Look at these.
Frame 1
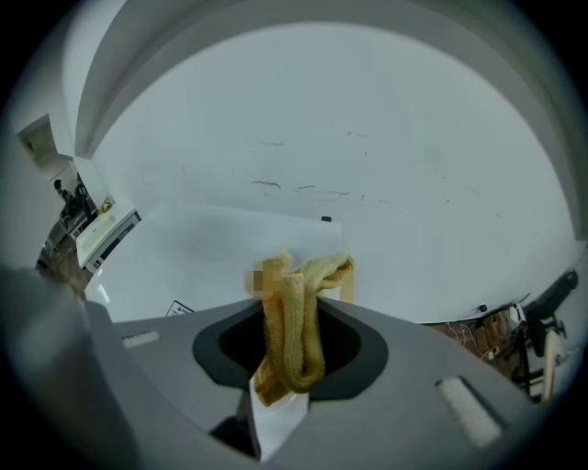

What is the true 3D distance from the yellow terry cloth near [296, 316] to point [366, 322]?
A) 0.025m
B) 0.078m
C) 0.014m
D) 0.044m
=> D
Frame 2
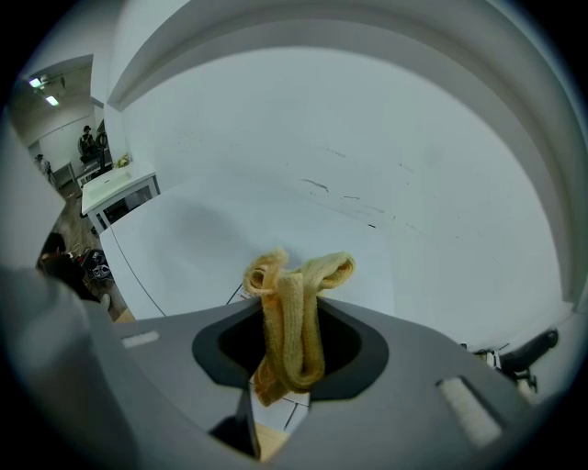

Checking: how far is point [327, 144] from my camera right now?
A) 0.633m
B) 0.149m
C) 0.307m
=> C
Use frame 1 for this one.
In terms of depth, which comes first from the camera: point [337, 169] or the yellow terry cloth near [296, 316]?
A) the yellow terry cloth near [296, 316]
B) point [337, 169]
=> A
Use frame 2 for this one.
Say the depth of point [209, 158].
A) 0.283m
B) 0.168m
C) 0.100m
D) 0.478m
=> D
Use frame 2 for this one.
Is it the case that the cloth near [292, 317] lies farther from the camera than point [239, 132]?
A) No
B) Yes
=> A
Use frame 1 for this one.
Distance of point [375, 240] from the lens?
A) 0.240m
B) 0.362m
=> B
